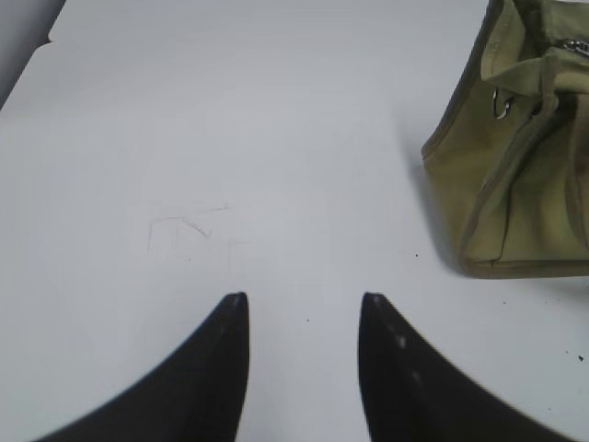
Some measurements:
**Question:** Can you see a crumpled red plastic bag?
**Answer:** no

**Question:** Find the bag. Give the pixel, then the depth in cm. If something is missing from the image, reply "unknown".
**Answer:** (516, 175), 33.3 cm

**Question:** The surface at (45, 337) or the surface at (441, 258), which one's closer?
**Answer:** the surface at (45, 337)

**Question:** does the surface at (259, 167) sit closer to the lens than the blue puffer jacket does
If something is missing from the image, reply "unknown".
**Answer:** unknown

